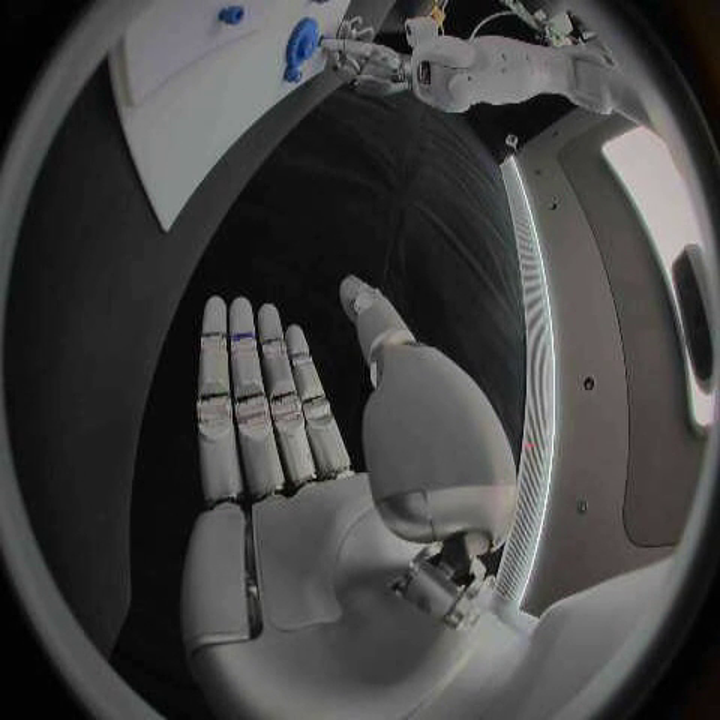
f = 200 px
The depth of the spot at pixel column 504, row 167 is 2260 mm.
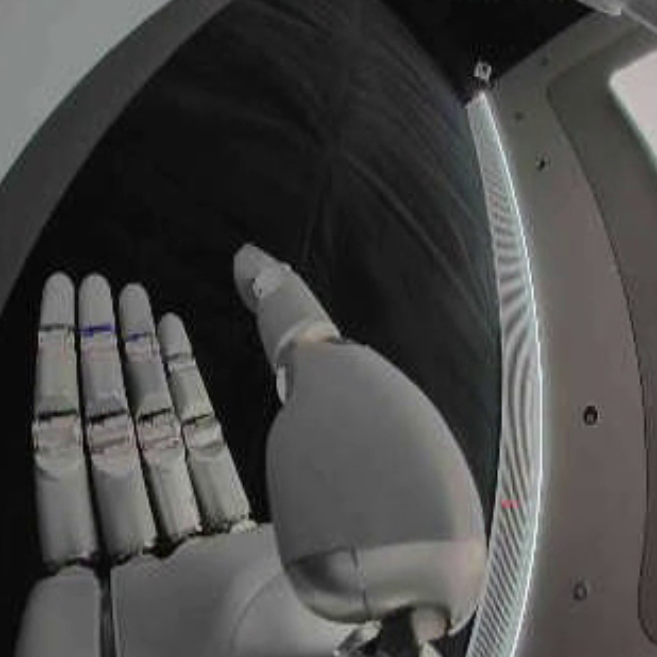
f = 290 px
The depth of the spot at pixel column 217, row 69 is 840 mm.
